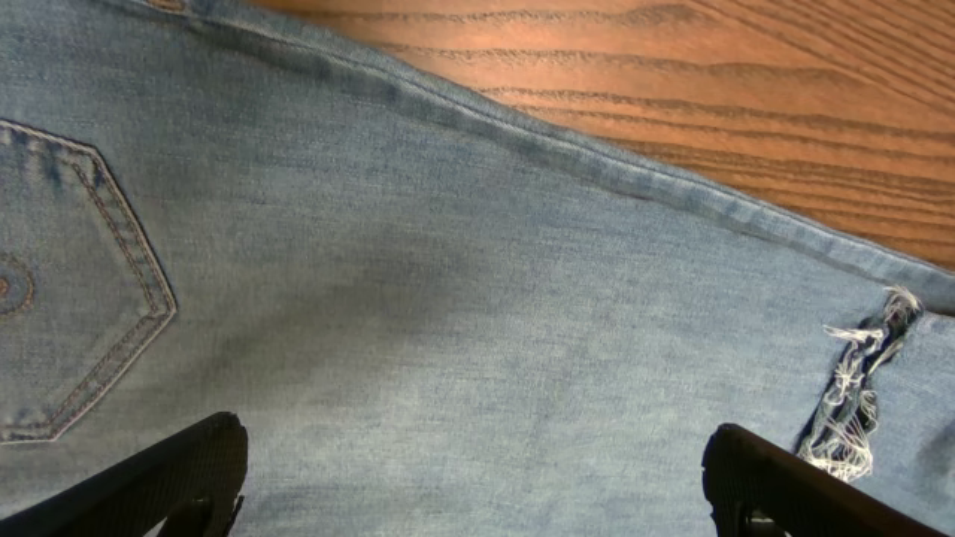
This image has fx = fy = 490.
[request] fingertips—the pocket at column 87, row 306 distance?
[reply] 17.0 centimetres
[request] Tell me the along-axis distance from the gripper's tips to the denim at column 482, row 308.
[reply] 11.4 centimetres
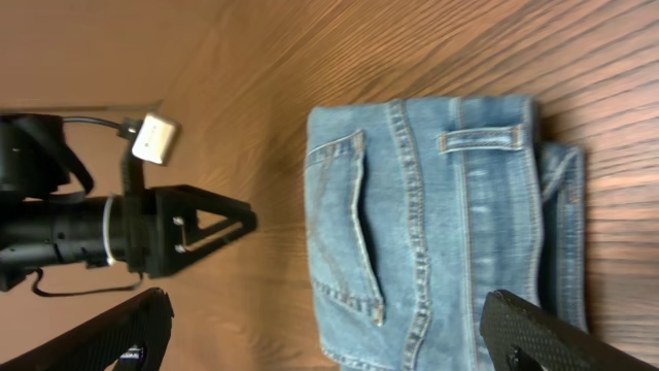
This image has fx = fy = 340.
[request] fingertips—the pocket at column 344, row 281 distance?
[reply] 17.8 centimetres
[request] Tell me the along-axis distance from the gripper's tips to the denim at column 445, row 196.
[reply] 10.4 centimetres
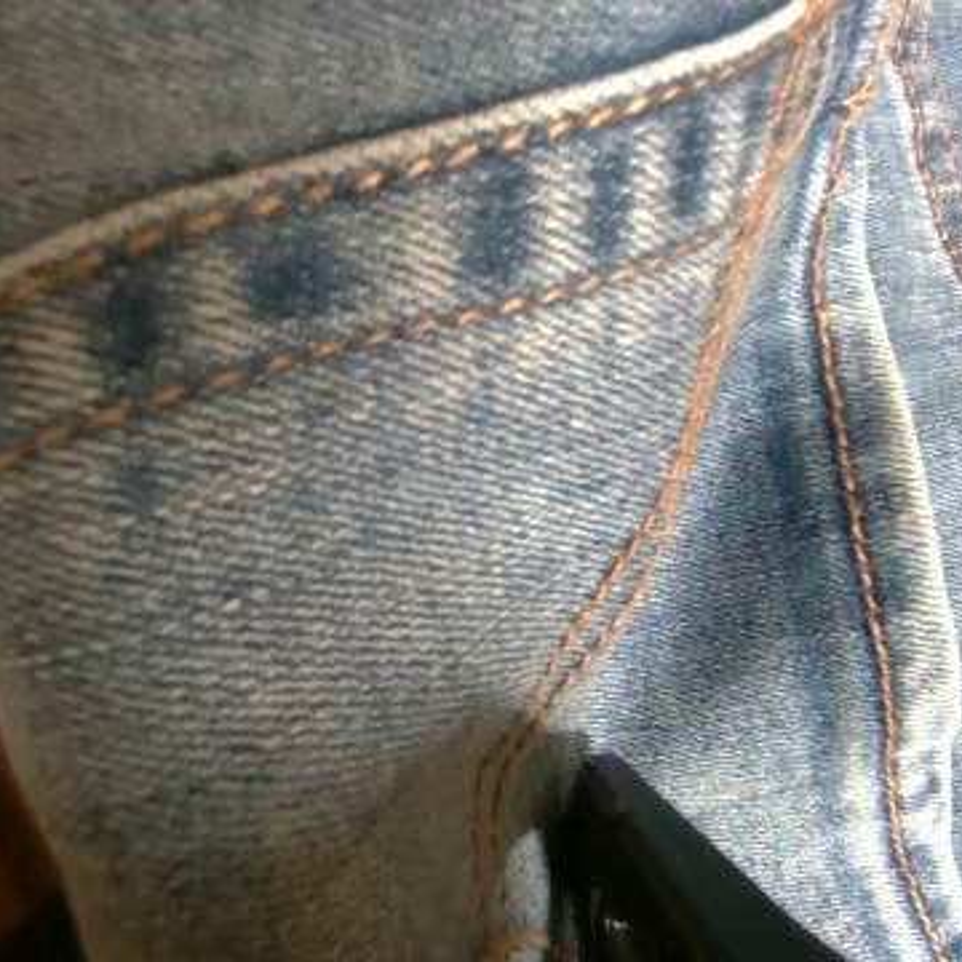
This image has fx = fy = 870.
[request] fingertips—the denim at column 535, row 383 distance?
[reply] 4.7 centimetres
